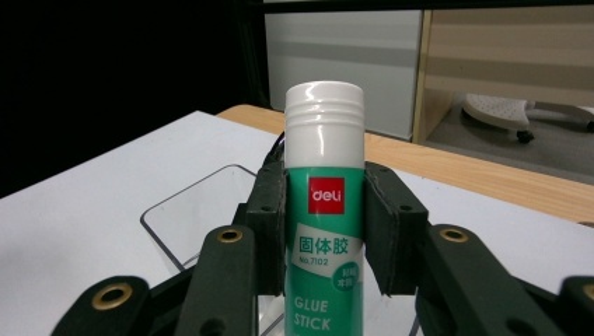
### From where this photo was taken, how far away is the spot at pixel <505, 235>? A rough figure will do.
241 millimeters

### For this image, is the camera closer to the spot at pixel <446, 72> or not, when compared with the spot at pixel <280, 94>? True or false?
True

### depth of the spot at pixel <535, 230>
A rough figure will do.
242 millimeters

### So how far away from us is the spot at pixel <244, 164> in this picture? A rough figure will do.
375 millimeters

